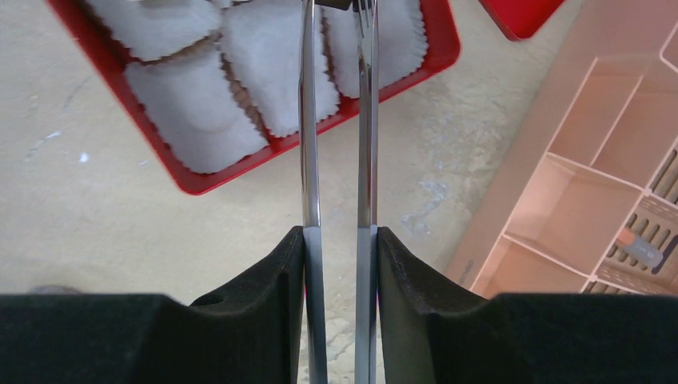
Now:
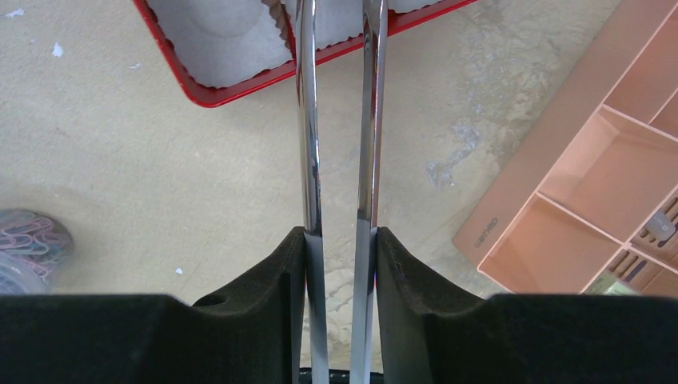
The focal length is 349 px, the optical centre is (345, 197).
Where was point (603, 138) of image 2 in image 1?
[560, 179]
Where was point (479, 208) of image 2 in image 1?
[457, 252]
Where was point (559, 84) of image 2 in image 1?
[512, 136]
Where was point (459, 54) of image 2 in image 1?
[414, 122]
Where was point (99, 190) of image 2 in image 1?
[116, 264]
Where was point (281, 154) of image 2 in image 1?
[268, 220]
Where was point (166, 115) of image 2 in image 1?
[169, 198]
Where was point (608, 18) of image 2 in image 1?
[543, 78]
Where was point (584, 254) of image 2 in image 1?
[558, 289]
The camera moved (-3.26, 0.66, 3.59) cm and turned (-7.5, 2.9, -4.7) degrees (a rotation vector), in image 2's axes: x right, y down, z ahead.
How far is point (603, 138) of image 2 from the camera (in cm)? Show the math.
In image 1: (560, 179)
Lens distortion: small
With the camera's turn undone = (560, 179) rotated by (7.5, -2.9, 4.7) degrees = (541, 151)
Disparity in x = 541 - 603 = -62 px
Pixels from centre = 541 - 345 = 196 px
Depth = (focal length × move right - pixels from centre × move ahead) / disparity = (349 × (-3.26) - 196 × 3.59) / (-62) = (-1137.74 - 703.64) / (-62) = -1841.38 / (-62) = 29.7 cm
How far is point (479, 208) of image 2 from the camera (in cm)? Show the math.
In image 1: (457, 252)
Lens distortion: small
With the camera's turn undone = (457, 252) rotated by (7.5, -2.9, 4.7) degrees = (434, 213)
Disparity in x = 434 - 479 = -45 px
Pixels from centre = 434 - 345 = 89 px
Depth = (focal length × move right - pixels from centre × move ahead) / disparity = (349 × (-3.26) - 89 × 3.59) / (-45) = (-1137.74 - 319.51) / (-45) = -1457.25 / (-45) = 32.4 cm
